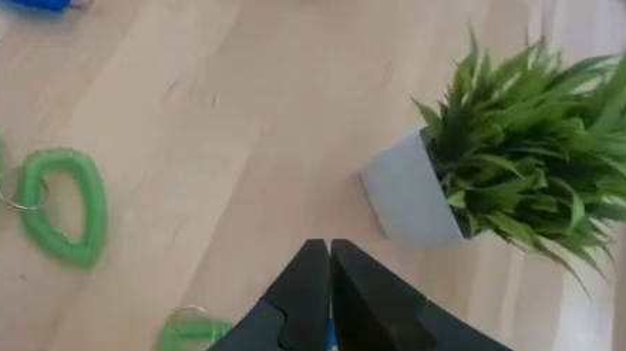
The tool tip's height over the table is 148 mm.
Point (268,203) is 0 mm above the table.
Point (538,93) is 119 mm above the table.
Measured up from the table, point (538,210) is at 118 mm.
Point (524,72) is 115 mm above the table.
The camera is 242 mm above the table.
